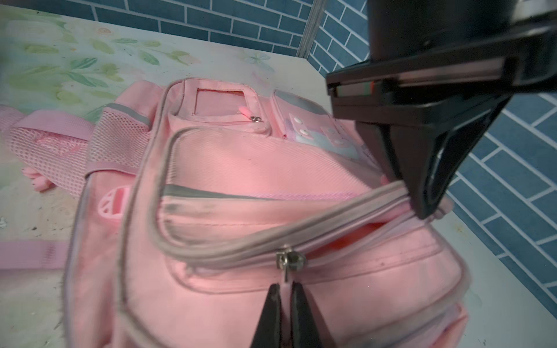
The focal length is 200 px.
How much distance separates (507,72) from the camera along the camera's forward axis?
0.062m

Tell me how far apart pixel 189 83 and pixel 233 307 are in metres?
0.277

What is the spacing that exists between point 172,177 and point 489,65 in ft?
0.542

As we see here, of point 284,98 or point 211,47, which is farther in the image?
point 211,47

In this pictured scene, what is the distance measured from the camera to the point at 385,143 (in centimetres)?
11.5

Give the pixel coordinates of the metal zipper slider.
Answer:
[289,260]

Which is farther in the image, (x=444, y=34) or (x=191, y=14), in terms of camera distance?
(x=191, y=14)

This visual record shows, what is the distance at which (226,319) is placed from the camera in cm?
9.3

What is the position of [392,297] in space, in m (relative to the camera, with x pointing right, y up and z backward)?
(0.064, -0.064, -0.116)

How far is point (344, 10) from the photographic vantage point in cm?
59.2

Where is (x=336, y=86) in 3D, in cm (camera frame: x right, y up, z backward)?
(3.4, 5.8, -12.7)

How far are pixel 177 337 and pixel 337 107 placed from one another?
0.147 meters

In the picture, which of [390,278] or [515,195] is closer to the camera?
[390,278]

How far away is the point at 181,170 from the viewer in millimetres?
142

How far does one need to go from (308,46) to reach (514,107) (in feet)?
1.952

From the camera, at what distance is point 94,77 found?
0.309m

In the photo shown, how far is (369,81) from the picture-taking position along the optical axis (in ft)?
0.341

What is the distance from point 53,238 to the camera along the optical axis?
173 millimetres
